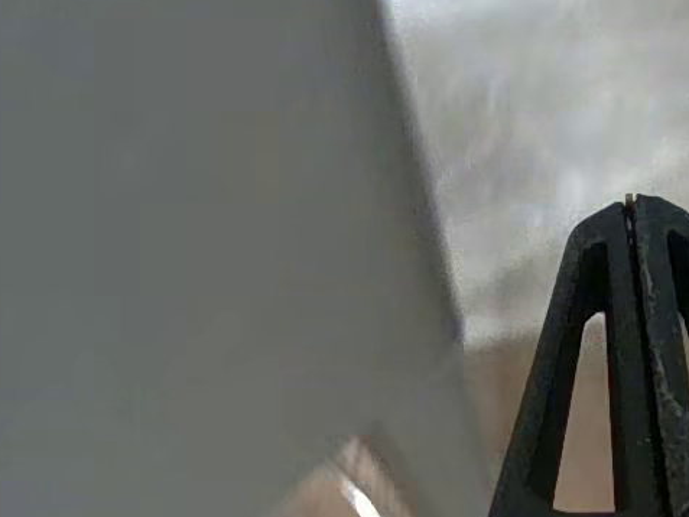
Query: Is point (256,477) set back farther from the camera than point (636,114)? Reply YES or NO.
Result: NO
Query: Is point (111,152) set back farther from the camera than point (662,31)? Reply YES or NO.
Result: NO
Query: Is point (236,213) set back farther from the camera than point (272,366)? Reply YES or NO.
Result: NO
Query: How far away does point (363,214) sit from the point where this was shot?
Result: 29.0 cm from the camera.
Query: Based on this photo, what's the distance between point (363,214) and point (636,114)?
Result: Roughly 95.3 cm in a straight line.
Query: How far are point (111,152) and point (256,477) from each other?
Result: approx 16.3 cm
